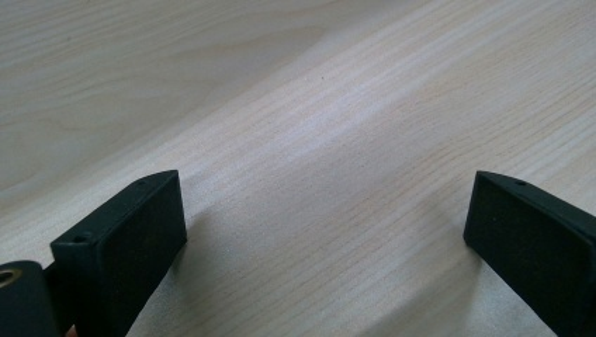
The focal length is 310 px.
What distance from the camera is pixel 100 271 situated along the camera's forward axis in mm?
61

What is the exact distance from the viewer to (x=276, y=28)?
0.582 ft

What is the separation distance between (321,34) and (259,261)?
130 mm

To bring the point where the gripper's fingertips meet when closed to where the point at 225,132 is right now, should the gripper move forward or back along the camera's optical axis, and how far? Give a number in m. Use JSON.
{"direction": "forward", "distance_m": 0.032}

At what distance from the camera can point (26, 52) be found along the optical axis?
0.565 feet

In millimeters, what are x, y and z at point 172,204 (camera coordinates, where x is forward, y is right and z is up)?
(90, -37, -10)

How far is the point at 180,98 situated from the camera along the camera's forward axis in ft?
0.508

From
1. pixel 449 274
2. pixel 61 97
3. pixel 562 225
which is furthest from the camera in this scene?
pixel 61 97

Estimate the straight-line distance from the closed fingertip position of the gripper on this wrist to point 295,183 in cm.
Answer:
2.3

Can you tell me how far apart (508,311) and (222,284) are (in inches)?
4.14

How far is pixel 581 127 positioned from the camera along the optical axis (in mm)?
146

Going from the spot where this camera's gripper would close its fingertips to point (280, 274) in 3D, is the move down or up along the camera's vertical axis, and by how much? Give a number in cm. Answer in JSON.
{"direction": "down", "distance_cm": 3.3}

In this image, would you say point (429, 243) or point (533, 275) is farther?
point (429, 243)

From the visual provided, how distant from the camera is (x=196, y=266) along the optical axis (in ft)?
0.387

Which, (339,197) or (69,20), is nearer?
(339,197)

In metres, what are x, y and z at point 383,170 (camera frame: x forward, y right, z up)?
(0.136, 0.038, -0.001)

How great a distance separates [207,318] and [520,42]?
21.2cm

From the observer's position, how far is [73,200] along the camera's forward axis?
132mm

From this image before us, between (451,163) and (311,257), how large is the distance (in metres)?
0.076

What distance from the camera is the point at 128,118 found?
0.150m

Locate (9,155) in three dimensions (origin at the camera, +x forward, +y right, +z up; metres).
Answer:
(0.143, -0.136, 0.006)

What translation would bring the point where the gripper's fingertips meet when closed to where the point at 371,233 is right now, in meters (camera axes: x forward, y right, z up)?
(0.010, 0.020, -0.019)

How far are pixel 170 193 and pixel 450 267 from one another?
0.105m

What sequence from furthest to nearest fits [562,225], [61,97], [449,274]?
1. [61,97]
2. [449,274]
3. [562,225]

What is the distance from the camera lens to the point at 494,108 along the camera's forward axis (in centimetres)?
15.1

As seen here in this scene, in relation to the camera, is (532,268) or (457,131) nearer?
(532,268)

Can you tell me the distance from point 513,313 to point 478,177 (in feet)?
0.189
